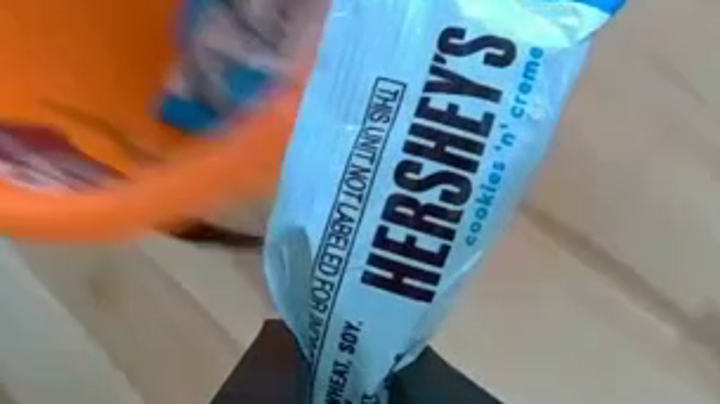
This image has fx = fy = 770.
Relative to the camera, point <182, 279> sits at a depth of 28.5 cm.
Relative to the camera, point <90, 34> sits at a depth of 25.2 cm.
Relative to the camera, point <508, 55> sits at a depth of 8.7 cm.
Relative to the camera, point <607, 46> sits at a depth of 24.9 cm.
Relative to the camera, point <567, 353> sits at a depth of 23.8 cm.
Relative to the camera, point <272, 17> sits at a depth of 24.0 cm.
